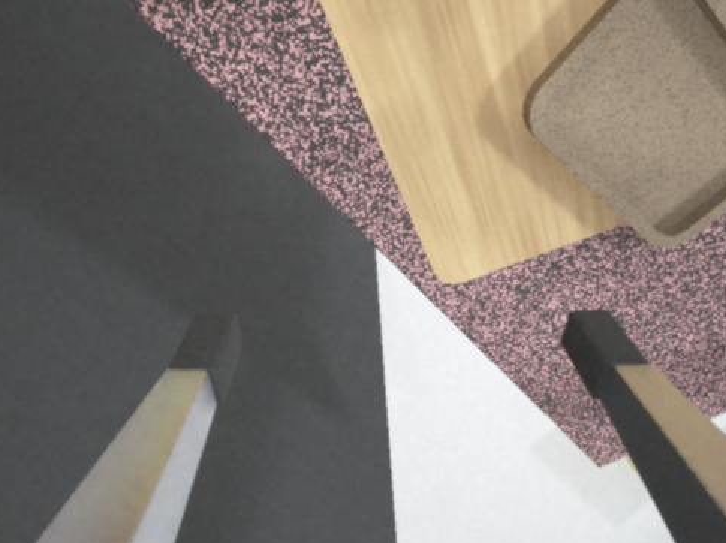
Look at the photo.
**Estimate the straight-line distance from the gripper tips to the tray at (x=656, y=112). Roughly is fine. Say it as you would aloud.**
Two hundred twenty millimetres.

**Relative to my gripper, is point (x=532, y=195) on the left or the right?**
Right.

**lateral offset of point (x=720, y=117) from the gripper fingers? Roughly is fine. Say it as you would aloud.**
One hundred eighty-three millimetres to the right.

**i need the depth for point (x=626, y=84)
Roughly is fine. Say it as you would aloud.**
Two hundred twenty-four millimetres.

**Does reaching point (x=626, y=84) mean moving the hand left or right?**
Right.

